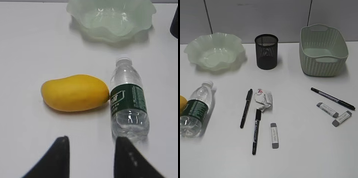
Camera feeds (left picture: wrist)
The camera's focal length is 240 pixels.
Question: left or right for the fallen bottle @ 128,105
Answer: Right

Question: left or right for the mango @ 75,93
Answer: Left

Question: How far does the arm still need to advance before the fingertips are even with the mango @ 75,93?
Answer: 10.9 inches

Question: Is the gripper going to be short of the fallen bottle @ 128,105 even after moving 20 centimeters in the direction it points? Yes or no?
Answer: Yes

